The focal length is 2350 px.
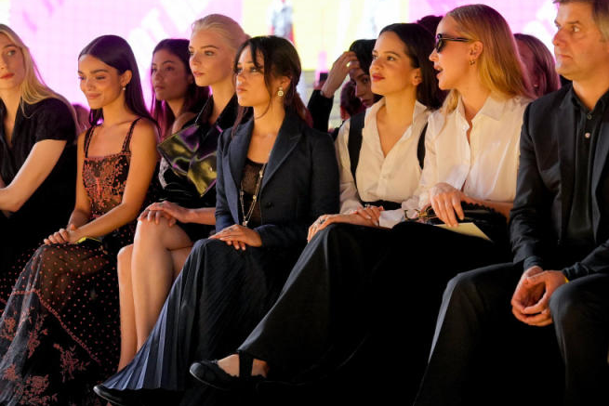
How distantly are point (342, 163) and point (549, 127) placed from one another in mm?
1438

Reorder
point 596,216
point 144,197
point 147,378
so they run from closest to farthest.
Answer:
1. point 596,216
2. point 147,378
3. point 144,197

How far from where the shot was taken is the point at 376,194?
7.66 m

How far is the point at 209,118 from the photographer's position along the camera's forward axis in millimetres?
8836

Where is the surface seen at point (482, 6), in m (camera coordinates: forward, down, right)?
(7.28, -0.61, 0.55)

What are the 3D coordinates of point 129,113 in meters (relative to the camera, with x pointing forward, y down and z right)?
(9.08, -0.34, -0.68)

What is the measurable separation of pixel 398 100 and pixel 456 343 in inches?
76.0

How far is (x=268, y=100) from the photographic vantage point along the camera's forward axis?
26.2ft

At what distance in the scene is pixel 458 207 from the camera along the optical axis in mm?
6676

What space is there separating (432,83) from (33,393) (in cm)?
177

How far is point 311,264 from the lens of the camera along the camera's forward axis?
665 centimetres

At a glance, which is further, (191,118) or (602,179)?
(191,118)

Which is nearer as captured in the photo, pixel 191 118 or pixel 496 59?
pixel 496 59

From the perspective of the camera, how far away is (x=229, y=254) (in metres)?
7.42

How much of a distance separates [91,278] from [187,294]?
1.12 meters

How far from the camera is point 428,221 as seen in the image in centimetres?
694

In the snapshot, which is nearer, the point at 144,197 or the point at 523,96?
the point at 523,96

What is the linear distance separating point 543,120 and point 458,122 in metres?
0.67

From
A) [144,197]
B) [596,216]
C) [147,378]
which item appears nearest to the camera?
[596,216]

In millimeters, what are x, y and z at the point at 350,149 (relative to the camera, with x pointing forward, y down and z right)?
(7891, -181, 153)

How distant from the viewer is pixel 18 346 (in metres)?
8.32

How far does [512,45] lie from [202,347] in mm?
1352

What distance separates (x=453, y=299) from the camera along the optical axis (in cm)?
607
